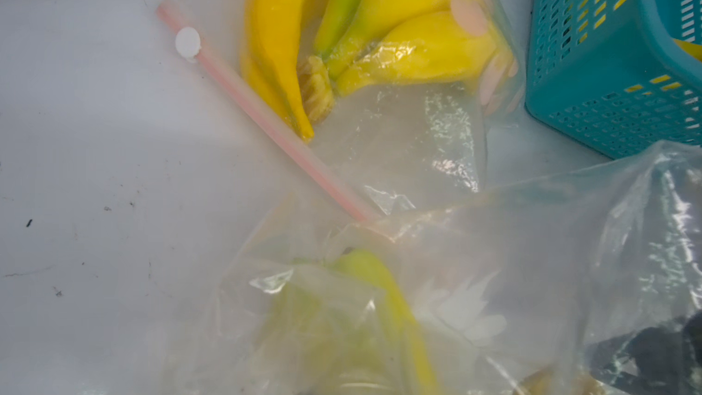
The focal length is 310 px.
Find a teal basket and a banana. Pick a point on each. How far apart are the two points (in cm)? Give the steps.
Teal basket: pixel (621, 91), depth ≈ 22.0 cm
Banana: pixel (429, 50), depth ≈ 15.7 cm
Offset across the image ≈ 16.1 cm
Depth offset = 22.0 - 15.7 = 6.3 cm
Straight-line distance = √(offset across the image² + depth offset²) = √(16.1² + 6.3²) = 17.3 cm
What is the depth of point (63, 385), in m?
0.16
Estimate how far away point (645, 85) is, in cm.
20.6
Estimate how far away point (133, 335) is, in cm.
17.1
